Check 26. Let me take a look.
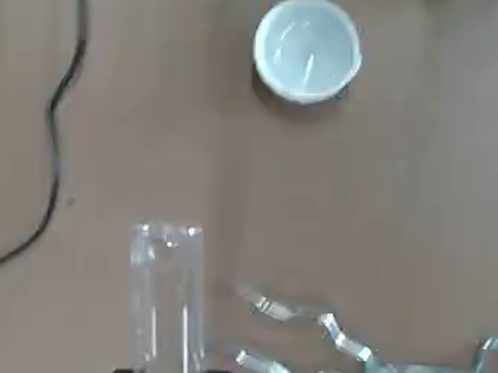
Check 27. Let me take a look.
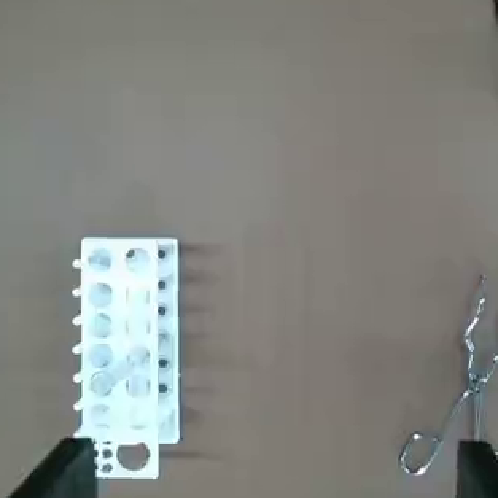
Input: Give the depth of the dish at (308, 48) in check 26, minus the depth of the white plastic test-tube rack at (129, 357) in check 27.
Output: -19.5 centimetres
